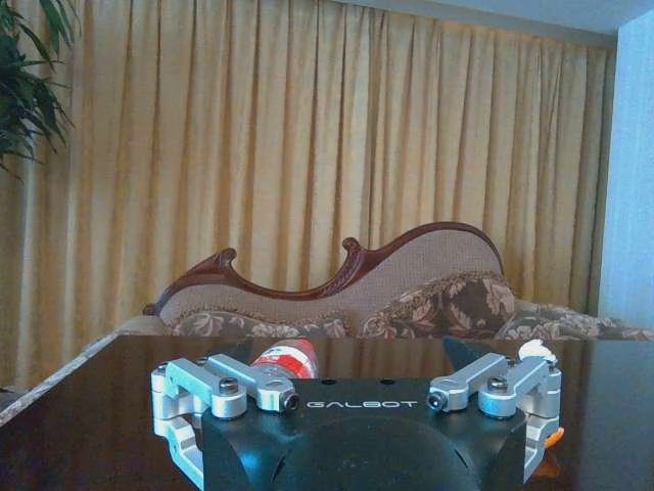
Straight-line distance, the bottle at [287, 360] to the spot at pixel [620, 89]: 106.7 inches.
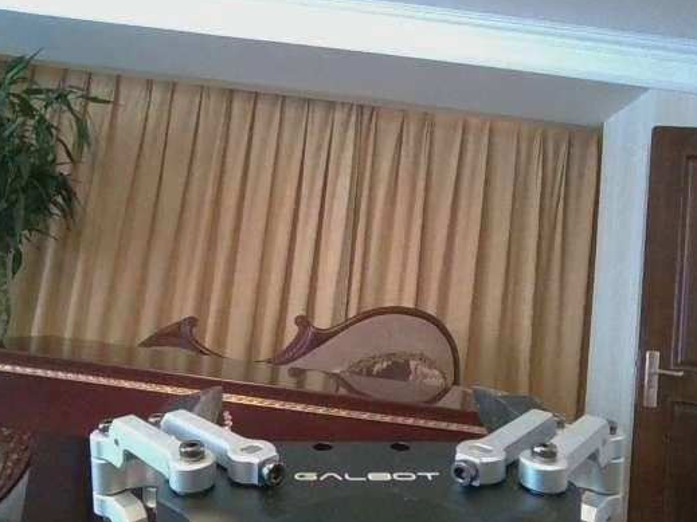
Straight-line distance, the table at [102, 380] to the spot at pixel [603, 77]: 101.8 inches.
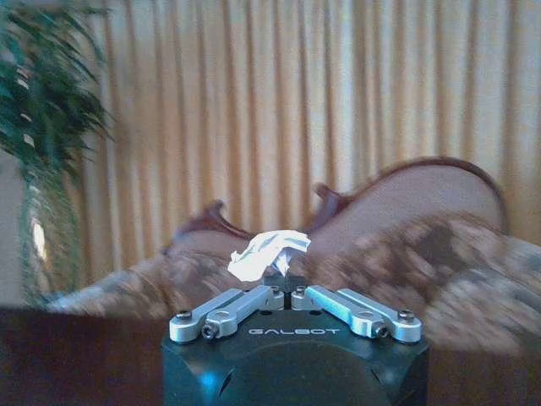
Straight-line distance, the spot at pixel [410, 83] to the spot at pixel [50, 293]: 101.0 inches.
